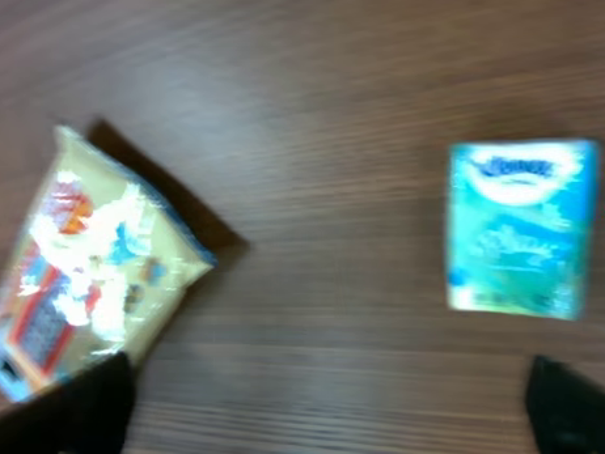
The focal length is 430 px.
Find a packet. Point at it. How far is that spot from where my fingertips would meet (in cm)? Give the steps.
Where the fingertips would meet: at (329, 373), depth ≈ 9.5 cm
Packet: at (108, 258), depth ≈ 25.8 cm
Forward = object depth - fingertip depth = 25.8 - 9.5 = 16.3 cm
Right of the fingertips ≈ -13.5 cm
Down from the fingertips ≈ -1.0 cm
Straight-line distance = sqrt(forward^2 + right^2 + down^2) = sqrt(16.3^2 + (-13.5)^2 + (-1.0)^2) = 21.2 cm
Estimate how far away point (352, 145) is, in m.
0.217
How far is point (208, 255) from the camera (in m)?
0.251
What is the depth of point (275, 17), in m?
0.218
